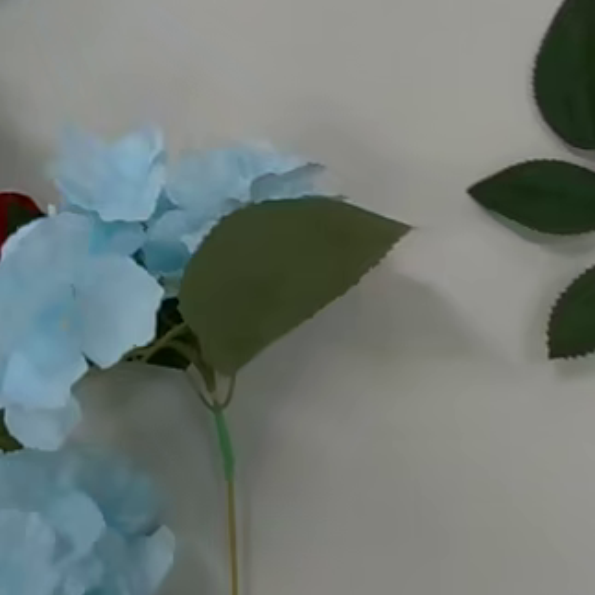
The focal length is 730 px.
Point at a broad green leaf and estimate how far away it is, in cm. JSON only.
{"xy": [549, 196], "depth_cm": 29.9}
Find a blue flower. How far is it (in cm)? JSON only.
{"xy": [52, 299], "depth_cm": 25.3}
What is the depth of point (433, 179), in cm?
32.1
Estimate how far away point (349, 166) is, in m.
0.34
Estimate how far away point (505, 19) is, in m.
0.32
